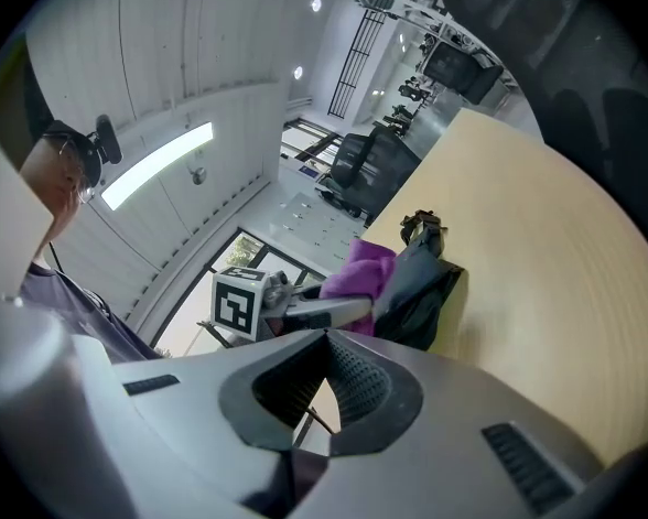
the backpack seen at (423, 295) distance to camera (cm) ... 22
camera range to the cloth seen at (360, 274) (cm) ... 19
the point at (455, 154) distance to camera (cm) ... 36
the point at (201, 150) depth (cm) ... 165
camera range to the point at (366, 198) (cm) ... 102
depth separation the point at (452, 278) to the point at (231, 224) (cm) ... 270
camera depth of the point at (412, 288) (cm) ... 22
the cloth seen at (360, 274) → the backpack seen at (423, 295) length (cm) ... 11
